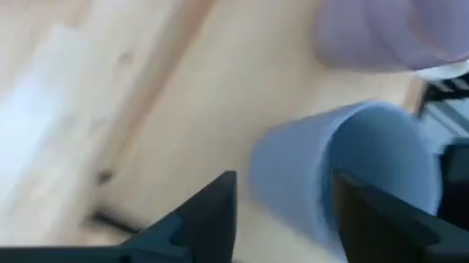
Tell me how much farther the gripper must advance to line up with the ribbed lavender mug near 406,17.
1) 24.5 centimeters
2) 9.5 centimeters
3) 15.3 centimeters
2
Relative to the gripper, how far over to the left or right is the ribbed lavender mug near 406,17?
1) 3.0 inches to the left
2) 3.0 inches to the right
2
